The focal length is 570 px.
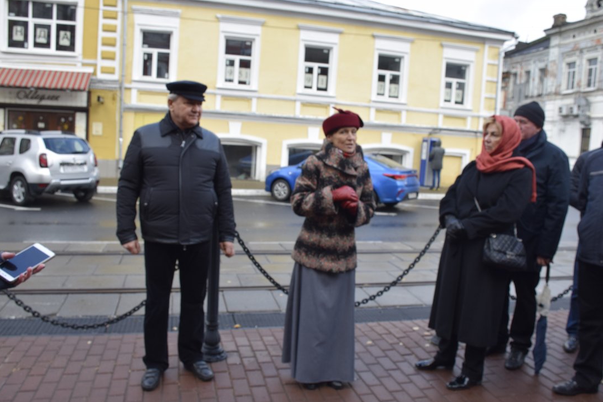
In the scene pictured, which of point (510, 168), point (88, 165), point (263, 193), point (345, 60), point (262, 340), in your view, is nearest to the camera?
point (510, 168)

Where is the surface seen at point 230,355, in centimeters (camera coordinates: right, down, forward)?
(-57, 122, 451)

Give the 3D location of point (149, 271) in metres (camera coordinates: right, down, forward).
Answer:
(-1.04, 0.48, 3.92)

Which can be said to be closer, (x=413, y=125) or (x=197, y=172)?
(x=197, y=172)

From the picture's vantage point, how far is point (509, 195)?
3.84 meters

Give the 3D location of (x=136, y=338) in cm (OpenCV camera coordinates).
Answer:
(-137, 114, 476)

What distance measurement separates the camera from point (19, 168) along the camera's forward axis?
1316 cm

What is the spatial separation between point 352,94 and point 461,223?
1831 centimetres

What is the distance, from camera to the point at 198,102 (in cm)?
389

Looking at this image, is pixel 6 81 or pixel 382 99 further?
pixel 382 99

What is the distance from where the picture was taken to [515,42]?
24.0 meters

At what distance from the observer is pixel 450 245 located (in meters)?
4.13

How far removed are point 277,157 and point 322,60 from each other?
407 centimetres

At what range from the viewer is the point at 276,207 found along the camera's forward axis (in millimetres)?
14690

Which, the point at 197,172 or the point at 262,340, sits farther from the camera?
the point at 262,340

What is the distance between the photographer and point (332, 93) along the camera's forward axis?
21485mm

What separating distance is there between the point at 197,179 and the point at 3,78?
17579mm

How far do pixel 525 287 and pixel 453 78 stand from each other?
796 inches

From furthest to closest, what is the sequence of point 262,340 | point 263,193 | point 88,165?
1. point 263,193
2. point 88,165
3. point 262,340

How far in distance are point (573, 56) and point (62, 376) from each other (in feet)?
127

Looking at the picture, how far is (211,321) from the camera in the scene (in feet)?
14.6

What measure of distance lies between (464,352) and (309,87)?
17840 millimetres

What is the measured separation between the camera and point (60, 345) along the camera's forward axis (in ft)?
14.9
